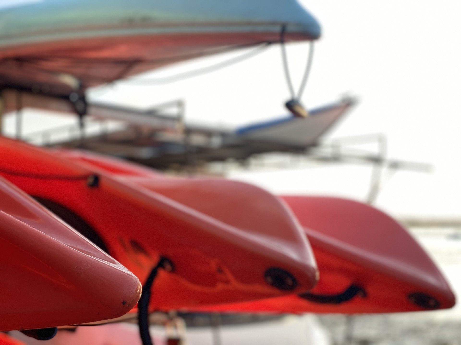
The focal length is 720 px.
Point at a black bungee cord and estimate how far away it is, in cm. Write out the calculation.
Position in the image: (295, 97)
Edge pixels: (285, 25), (299, 116)
Apparent size = √((299 - 285)² + (116 - 25)²) = 92 px
Physical size ≈ 23.1 cm
Depth = focal length · physical size / apparent size = 720 · 23.1 / 92 = 180.8 cm
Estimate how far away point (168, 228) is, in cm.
153.9
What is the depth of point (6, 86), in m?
2.30
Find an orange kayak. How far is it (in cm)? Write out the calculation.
Position in the image: (334, 244)
Edge pixels: (63, 151), (452, 300)
Apparent size = √((452 - 63)² + (300 - 151)²) = 417 px
Physical size ≈ 111.3 cm
Depth = focal length · physical size / apparent size = 720 · 111.3 / 417 = 192.2 cm
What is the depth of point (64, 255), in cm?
115.0
